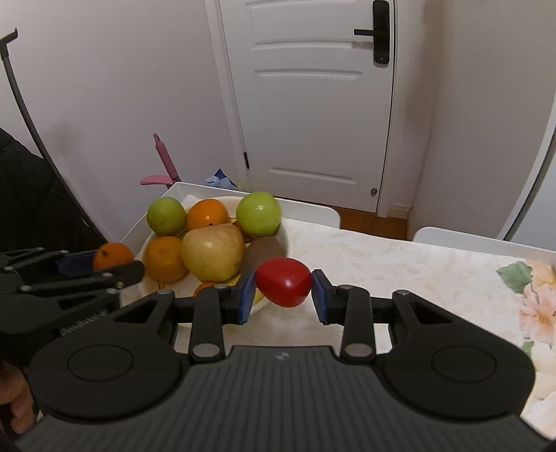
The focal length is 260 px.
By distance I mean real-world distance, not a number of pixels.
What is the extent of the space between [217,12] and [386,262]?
123.3cm

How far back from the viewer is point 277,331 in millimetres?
255

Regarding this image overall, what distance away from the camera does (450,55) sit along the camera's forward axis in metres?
0.60

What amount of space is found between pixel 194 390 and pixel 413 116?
1190mm

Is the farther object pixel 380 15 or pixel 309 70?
pixel 309 70

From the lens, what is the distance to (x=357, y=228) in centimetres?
136.5

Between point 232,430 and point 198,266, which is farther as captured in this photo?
point 198,266

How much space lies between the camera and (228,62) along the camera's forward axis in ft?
3.57

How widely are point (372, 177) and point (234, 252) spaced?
1.14 metres

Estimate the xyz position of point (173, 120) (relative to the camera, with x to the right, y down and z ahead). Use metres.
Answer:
(-0.438, -0.379, 0.951)

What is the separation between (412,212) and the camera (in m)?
1.25

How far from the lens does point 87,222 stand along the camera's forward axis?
1.548 feet

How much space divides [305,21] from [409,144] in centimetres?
71.6

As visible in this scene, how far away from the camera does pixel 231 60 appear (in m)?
1.08

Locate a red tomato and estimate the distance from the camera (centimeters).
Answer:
(283, 281), 13.0 centimeters

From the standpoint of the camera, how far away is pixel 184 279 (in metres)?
0.30

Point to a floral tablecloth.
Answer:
(534, 305)

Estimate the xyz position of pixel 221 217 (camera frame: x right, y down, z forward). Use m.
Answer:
(-0.076, 0.006, 0.329)

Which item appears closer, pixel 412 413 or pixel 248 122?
pixel 412 413
